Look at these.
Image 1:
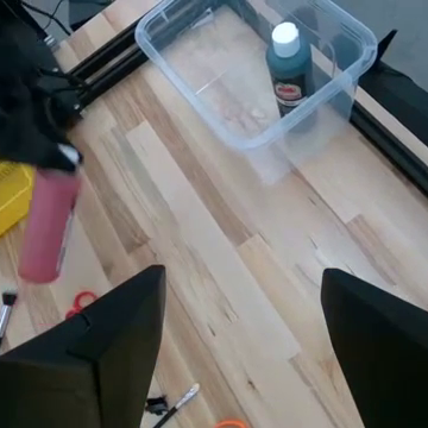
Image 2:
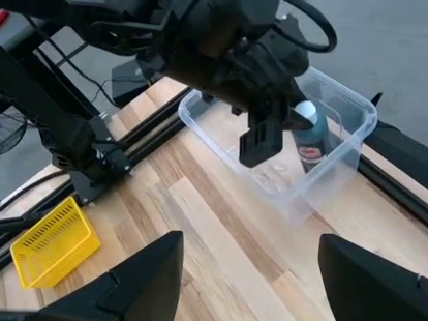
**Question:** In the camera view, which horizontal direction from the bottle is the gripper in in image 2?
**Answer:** left

